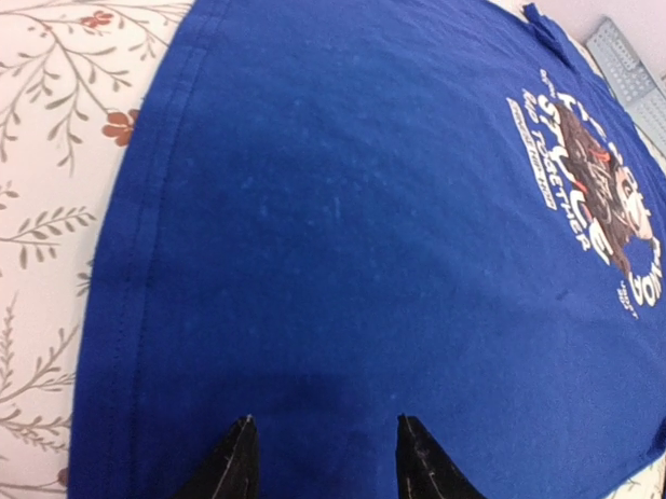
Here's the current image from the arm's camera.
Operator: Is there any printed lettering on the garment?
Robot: Yes, there is printed lettering.
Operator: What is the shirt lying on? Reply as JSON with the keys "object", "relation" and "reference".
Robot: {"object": "shirt", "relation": "on", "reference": "white cloth with a floral pattern"}
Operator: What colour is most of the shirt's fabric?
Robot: Most of the shirt's fabric is dark blue.
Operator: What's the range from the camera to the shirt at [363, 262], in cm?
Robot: From where the picture was taken, the shirt at [363, 262] is about 13.2 centimetres away.
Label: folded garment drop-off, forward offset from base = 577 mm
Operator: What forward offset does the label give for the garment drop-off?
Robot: The label gives a forward offset of 577 mm.
